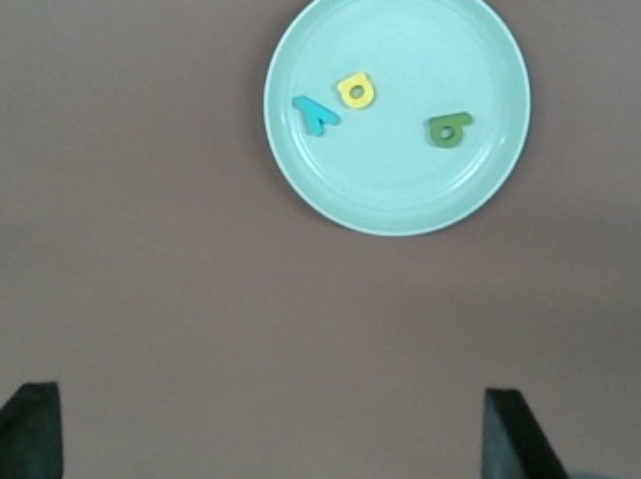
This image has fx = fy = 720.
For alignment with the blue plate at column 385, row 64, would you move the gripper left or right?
right
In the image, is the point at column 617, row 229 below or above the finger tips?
above
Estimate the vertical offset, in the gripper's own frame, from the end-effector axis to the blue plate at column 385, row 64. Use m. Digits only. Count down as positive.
-0.074
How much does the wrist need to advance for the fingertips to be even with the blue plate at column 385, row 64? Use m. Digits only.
0.399
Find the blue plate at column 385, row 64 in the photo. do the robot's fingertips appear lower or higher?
lower
